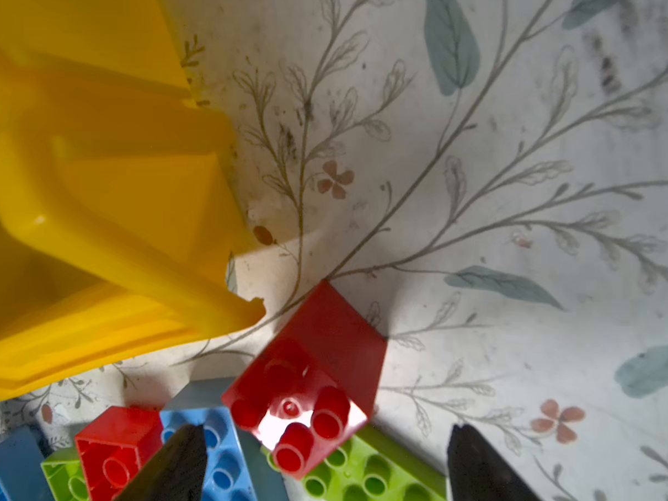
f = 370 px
Prompt: If I tell you to grab whichever is farther right in the image, which do you take, the chunky red studded plastic brick at pixel x=300, y=399 or the green brick at pixel x=62, y=468? Answer in JSON.
Response: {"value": "the chunky red studded plastic brick"}

Prompt: If your eyes travel down the frame, which of the chunky red studded plastic brick at pixel x=300, y=399 or the green lego at pixel x=385, y=491 is the final one they meet? Answer in JSON.
Response: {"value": "the green lego"}

Prompt: With two side-by-side cameras at this spot, which would have the smaller pixel offset between views: the green brick at pixel x=62, y=468 or the chunky red studded plastic brick at pixel x=300, y=399? Answer in JSON.
Response: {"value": "the green brick"}

Prompt: Suppose the chunky red studded plastic brick at pixel x=300, y=399 and the green brick at pixel x=62, y=468 trade spots. Would the chunky red studded plastic brick at pixel x=300, y=399 then be the one farther right in the image? Answer in JSON.
Response: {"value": "no"}

Prompt: Would an on-camera flash light the chunky red studded plastic brick at pixel x=300, y=399 less strongly than the green brick at pixel x=62, y=468? Answer in JSON.
Response: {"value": "no"}

